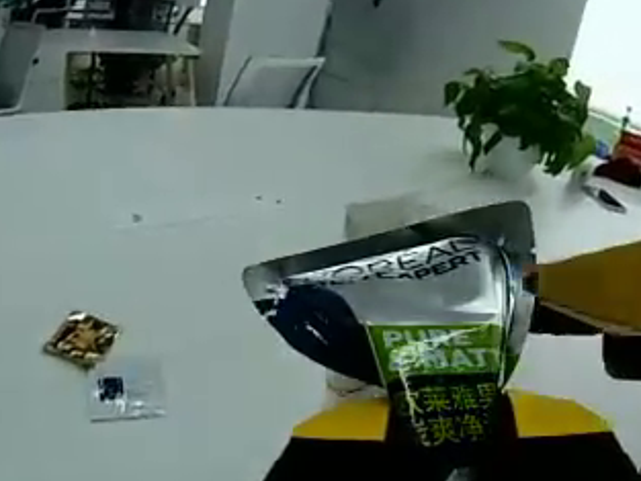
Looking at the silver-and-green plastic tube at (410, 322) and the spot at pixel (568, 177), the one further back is the spot at pixel (568, 177).
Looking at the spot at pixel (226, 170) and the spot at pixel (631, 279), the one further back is the spot at pixel (226, 170).
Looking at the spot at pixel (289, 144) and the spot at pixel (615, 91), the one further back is the spot at pixel (615, 91).
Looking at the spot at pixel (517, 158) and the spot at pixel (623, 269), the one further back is the spot at pixel (517, 158).
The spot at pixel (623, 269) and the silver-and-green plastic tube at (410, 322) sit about 2.5 inches from each other.
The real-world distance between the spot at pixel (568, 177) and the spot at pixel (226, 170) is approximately 39.4 inches.
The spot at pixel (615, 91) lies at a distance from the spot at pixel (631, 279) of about 98.4 inches.
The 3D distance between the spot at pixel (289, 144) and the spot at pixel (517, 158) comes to 21.3 inches.
